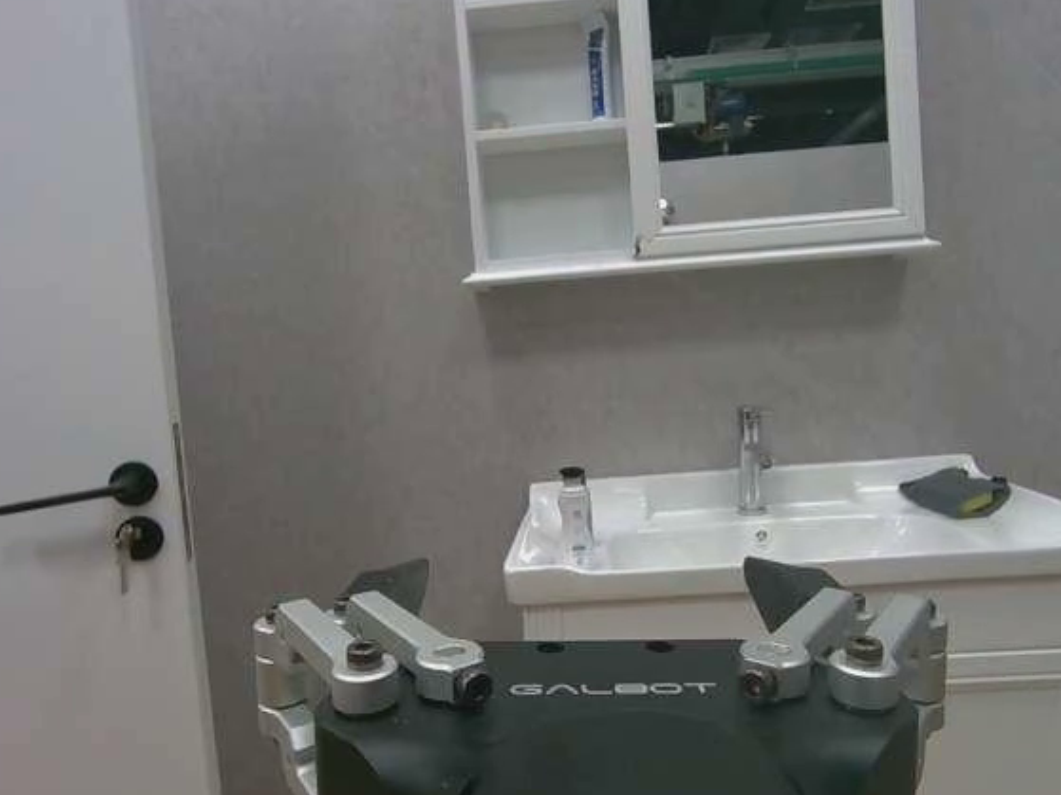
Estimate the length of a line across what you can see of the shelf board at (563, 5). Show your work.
Physical size ≈ 25.1 cm
Endpoints: (468, 16), (615, 0)
Apparent size = √((615 - 468)² + (16 - 0)²) = 148 px
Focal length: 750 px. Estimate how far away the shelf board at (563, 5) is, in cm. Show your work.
Depth = focal length × physical size / apparent size = 750 × 25.1 / 148 = 127.2 cm
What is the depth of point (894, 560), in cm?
88.6
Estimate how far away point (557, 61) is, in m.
1.31
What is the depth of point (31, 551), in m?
0.85
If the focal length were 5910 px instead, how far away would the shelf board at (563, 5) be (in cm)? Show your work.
Depth = focal length × physical size / apparent size = 5910 × 25.1 / 148 = 1002.3 cm
